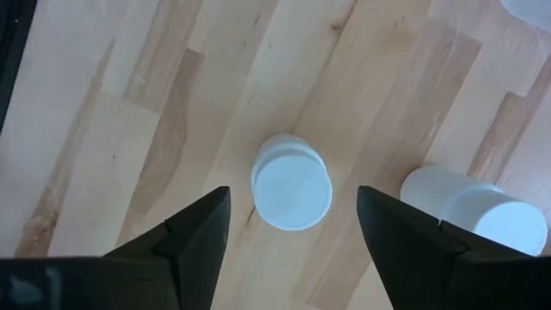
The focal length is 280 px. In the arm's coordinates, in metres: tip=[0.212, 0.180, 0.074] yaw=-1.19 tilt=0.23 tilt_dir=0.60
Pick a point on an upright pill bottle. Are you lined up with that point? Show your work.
Upright pill bottle: pixel (291, 182)
Going straight down, the gripper lands at: (299, 192)
Error right in the picture ≈ -0.004 m
Error up in the picture ≈ 0.005 m
Picture right, in the arm's axes = (cos(yaw), sin(yaw)) = (cos(-1.19), sin(-1.19)) = (0.372, -0.928)
Picture up, in the arm's axes = (-sin(yaw), cos(yaw)) = (0.928, 0.372)
Move = error right × picture right + error up × picture up = -0.004 × (0.372, -0.928) + 0.005 × (0.928, 0.372) = (0.003, 0.006) m
Target = tip + move = (0.212, 0.180) + (0.003, 0.006) = (0.215, 0.186) m
Distance to move = √(0.003² + 0.006²) = 0.007 m
Lined up (within 0.02 m)? 0.007 < 0.02, so yes
